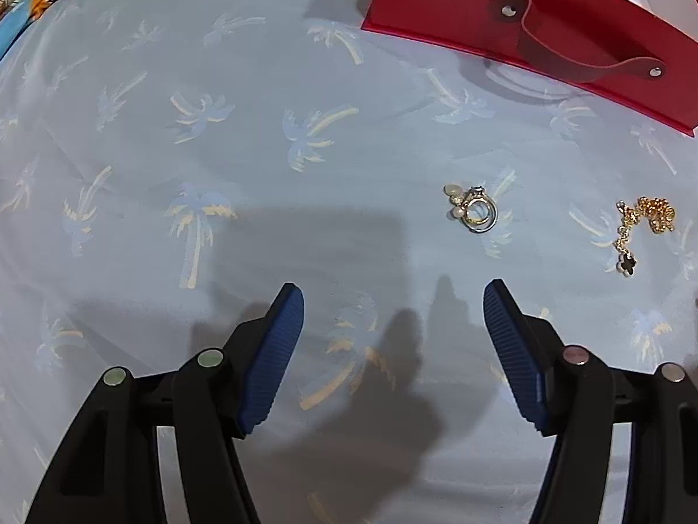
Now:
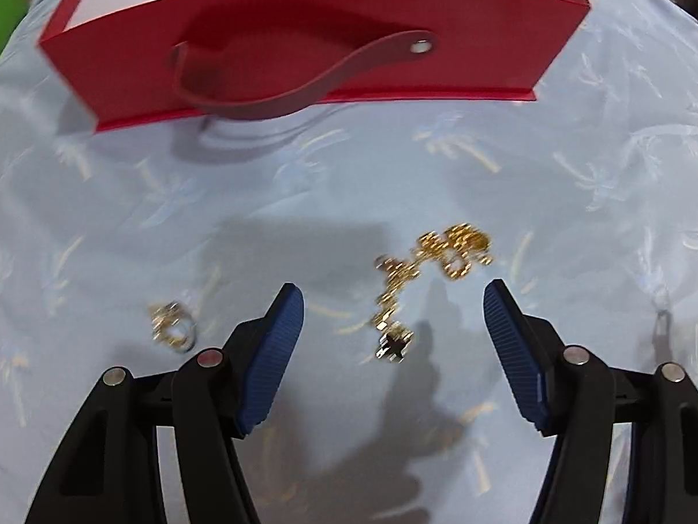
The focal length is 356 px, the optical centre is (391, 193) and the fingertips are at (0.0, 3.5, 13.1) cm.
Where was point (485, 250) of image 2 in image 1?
[671, 220]
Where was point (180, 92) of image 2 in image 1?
[529, 33]
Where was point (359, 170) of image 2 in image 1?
[602, 140]
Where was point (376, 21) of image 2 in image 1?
[640, 44]
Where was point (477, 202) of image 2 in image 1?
[666, 188]
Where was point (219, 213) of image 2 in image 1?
[506, 133]
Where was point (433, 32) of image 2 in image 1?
[666, 64]
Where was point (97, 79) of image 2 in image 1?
out of view
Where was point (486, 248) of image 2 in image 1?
[672, 220]
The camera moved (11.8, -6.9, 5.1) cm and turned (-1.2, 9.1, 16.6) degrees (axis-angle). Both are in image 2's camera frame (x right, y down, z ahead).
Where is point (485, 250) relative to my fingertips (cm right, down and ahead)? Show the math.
Match in image 1: (671, 220)
Lens distortion: too large to triangulate
Depth by eye ≈ 18.1 cm
Right of the camera ≈ 4.9 cm
Down from the camera ≈ 3.0 cm
Offset = (right, down, depth) − fingertips = (4.9, 3.0, 18.1) − (0.0, 3.5, 13.1) = (4.9, -0.5, 5.0) cm
Between the fingers? no
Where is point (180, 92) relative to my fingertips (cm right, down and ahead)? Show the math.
Match in image 1: (529, 33)
Lens distortion: too large to triangulate
Depth by eye ≈ 14.3 cm
Right of the camera ≈ -10.0 cm
Down from the camera ≈ -4.8 cm
Offset = (right, down, depth) − fingertips = (-10.0, -4.8, 14.3) − (0.0, 3.5, 13.1) = (-10.0, -8.3, 1.2) cm
Between the fingers? no
